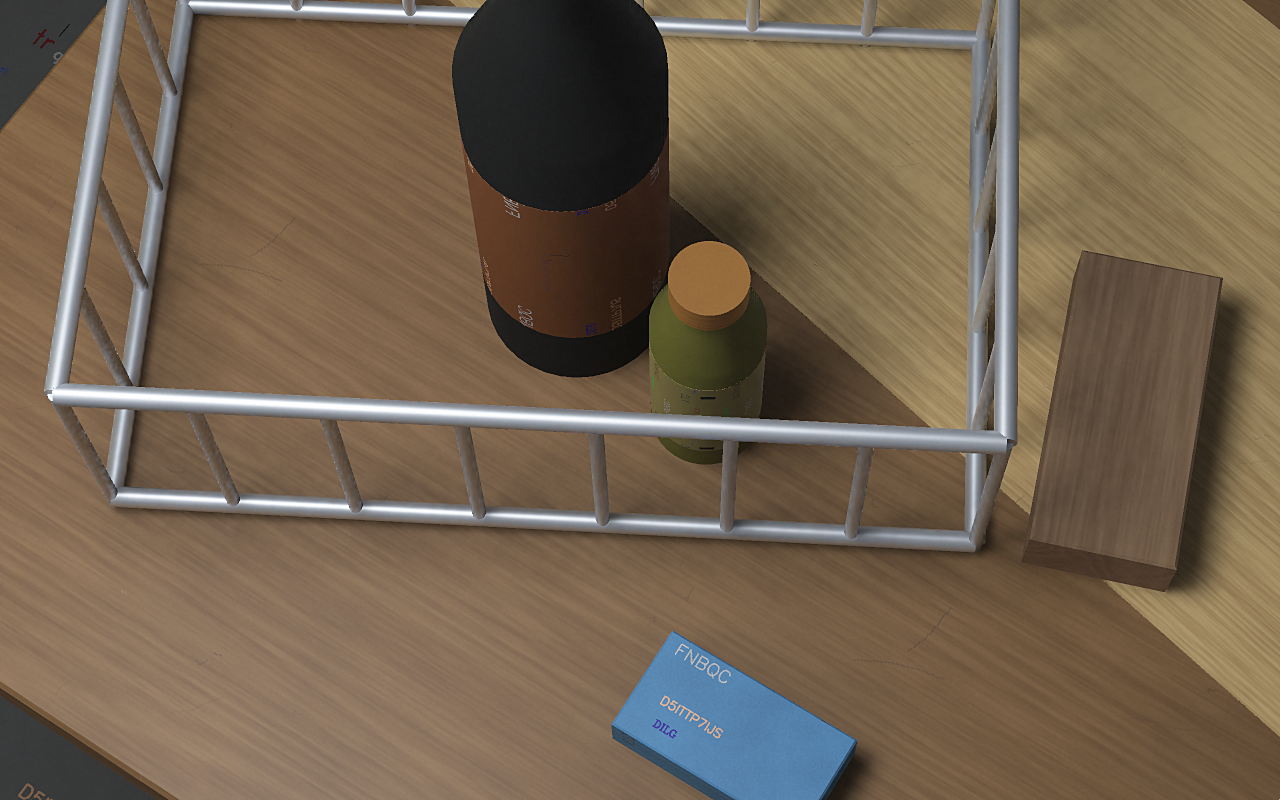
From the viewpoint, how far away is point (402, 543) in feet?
3.441

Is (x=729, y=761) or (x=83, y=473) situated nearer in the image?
(x=729, y=761)

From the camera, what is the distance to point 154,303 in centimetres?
109.1

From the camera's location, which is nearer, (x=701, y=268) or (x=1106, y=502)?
(x=701, y=268)

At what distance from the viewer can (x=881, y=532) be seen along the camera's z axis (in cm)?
103.7

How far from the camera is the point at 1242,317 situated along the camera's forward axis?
1.082 meters

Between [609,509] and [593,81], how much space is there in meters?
0.228

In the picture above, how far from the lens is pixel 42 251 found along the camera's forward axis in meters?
1.102

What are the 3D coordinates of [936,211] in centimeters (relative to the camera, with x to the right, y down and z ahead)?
(12.5, -7.9, 110.2)

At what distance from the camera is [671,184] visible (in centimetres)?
110.9

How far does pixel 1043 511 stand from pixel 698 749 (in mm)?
164

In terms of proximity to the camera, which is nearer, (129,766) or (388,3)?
(129,766)

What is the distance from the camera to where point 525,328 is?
1.043 meters

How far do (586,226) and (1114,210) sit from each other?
0.876 ft

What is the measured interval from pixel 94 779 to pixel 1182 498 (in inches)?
44.49

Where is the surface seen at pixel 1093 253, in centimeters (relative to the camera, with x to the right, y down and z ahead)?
(18.4, -5.9, 106.2)

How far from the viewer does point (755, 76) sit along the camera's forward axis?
3.703ft

